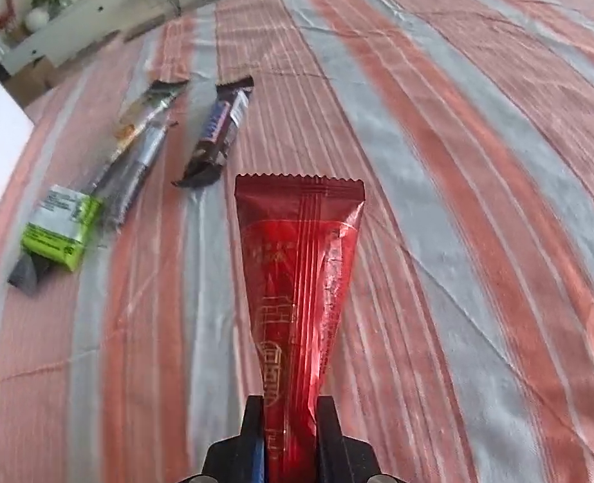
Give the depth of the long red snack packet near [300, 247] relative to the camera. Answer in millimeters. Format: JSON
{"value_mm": 99}
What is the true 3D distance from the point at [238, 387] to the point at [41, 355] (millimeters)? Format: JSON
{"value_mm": 140}
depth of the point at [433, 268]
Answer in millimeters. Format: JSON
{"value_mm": 169}
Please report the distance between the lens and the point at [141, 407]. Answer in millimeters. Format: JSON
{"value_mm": 164}
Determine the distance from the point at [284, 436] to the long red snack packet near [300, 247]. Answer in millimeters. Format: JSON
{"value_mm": 47}
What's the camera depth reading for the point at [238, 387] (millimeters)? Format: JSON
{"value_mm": 159}
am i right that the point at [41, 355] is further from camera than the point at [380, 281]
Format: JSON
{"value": true}
